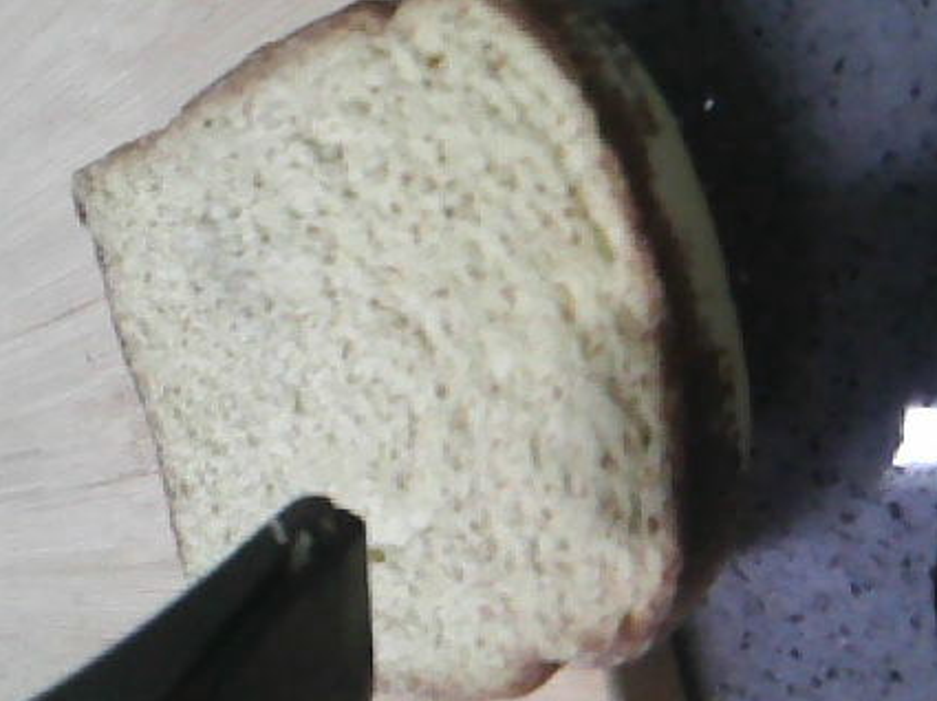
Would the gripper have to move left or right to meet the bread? Left
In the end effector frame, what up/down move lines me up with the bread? Up by 0.2 centimetres
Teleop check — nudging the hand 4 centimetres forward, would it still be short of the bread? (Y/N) Y
